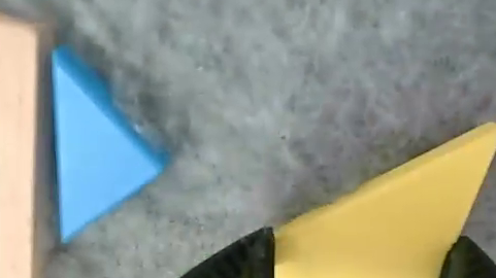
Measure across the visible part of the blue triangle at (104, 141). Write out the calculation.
True size ≈ 1.9 cm
Edge pixels: (55, 144), (142, 140)
Size in the image = √((142 - 55)² + (144 - 140)²) = 87 px
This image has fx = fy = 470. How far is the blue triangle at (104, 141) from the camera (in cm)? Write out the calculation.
Distance = focal length × true size / size in the image = 470 × 1.9 / 87 = 10.3 cm
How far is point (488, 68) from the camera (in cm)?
10.9
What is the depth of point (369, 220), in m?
0.113
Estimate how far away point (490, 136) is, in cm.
10.4
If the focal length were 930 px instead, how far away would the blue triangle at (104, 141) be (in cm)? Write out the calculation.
Distance = focal length × true size / size in the image = 930 × 1.9 / 87 = 20.3 cm
